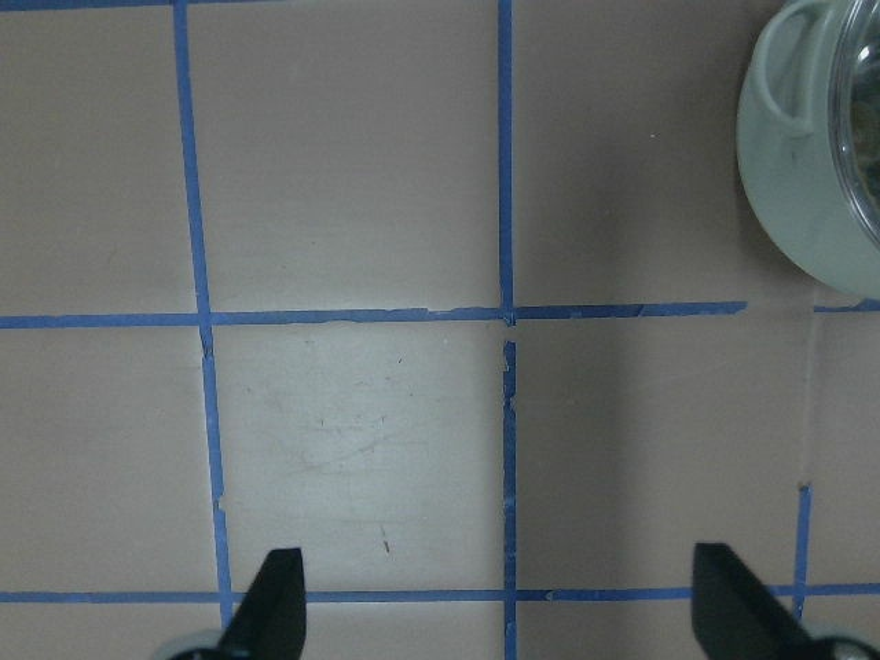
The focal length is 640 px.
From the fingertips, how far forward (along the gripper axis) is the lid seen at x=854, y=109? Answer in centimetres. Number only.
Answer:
22.7
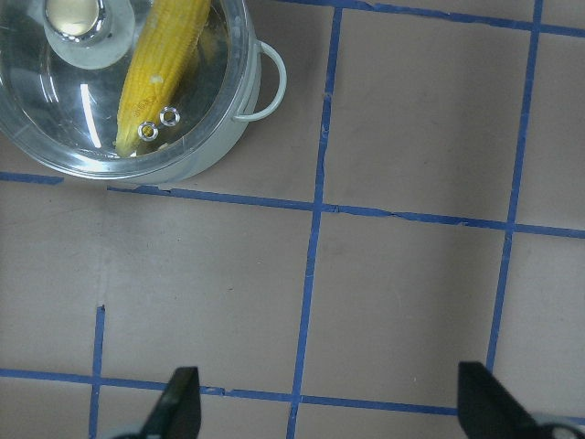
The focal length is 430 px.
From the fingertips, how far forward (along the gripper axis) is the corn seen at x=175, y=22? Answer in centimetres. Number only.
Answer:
25.8
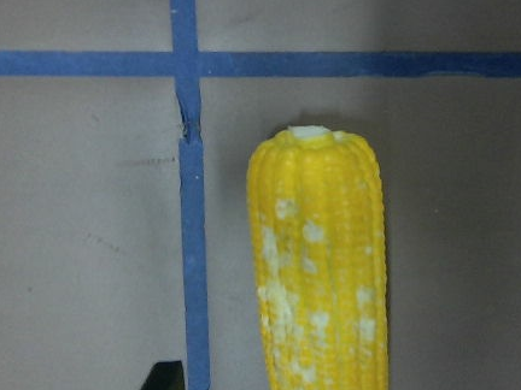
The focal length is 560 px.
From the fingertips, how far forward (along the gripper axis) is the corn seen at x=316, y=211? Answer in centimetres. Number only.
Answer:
3.0
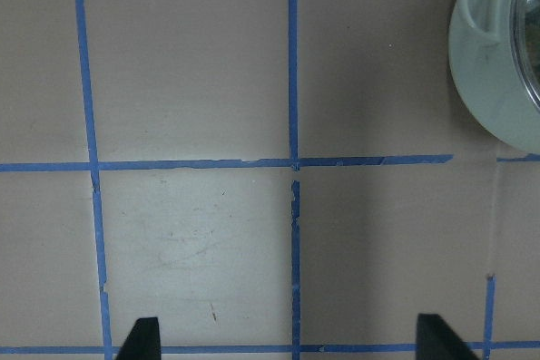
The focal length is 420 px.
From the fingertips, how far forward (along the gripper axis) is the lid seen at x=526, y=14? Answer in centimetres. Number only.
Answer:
22.2
